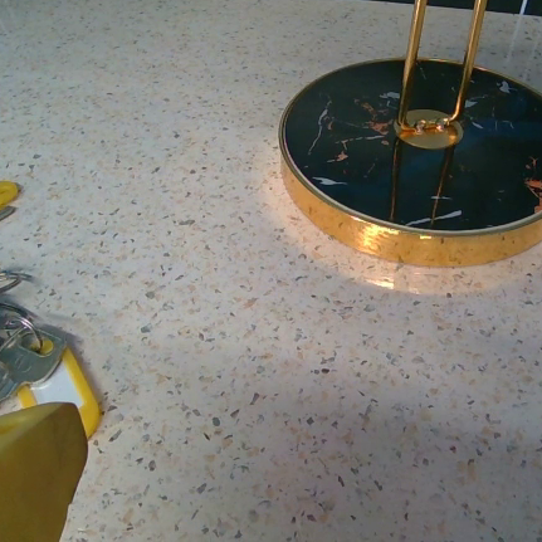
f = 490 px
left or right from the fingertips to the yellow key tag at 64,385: Left
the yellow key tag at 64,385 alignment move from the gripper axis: Left by 9.6 cm, down by 5.4 cm
